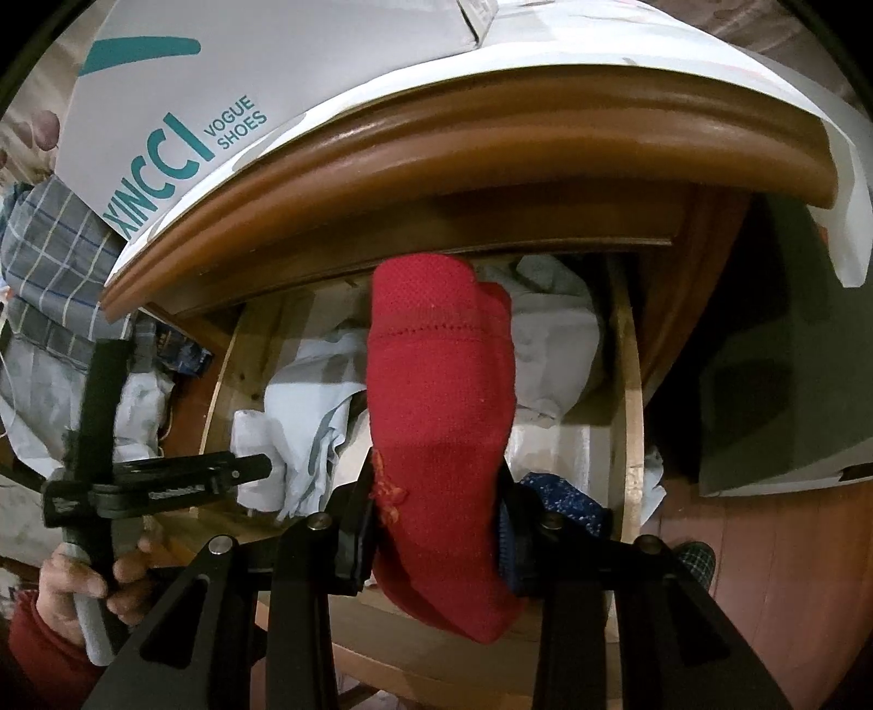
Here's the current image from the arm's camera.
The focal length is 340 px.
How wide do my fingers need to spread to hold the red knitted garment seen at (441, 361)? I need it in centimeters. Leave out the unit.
3.8
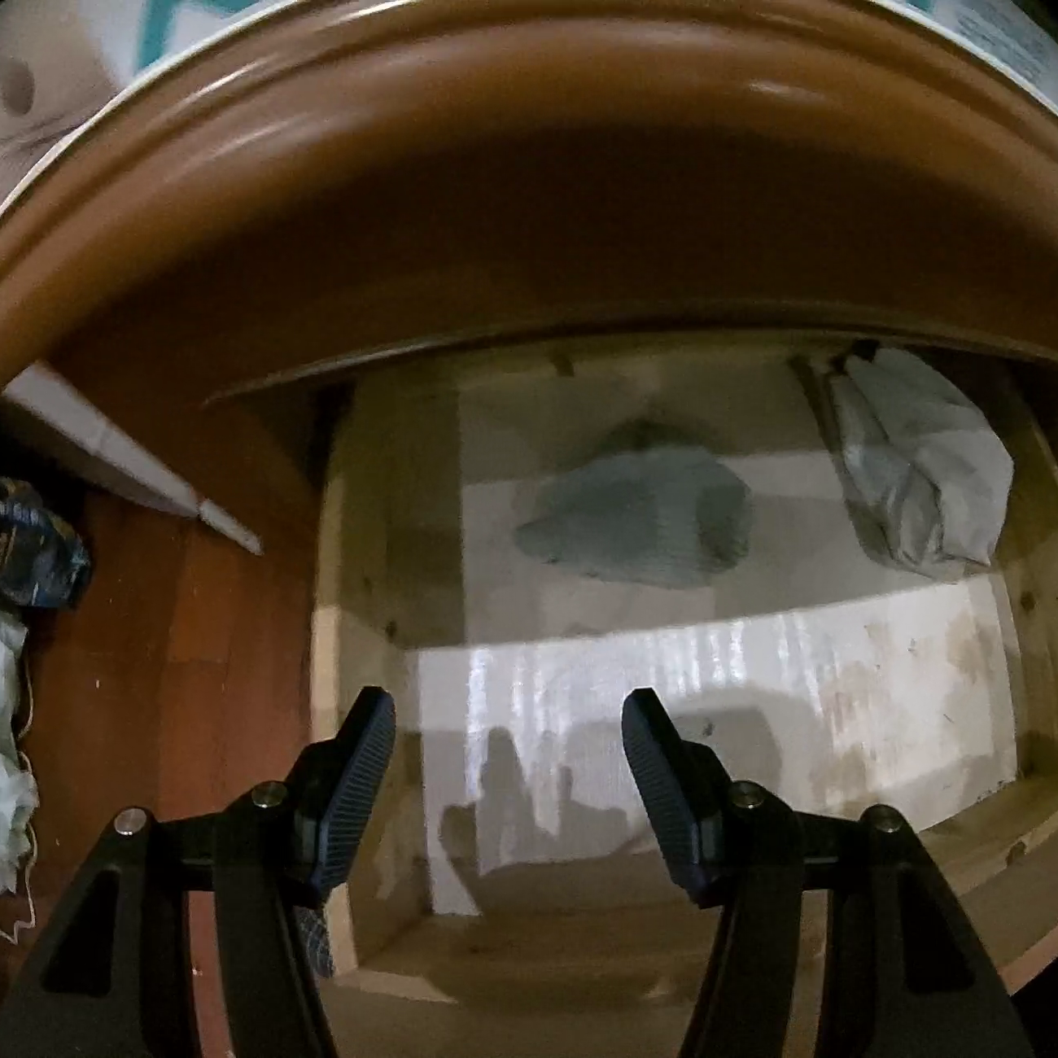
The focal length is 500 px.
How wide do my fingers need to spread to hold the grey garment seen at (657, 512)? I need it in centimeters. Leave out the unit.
10.0
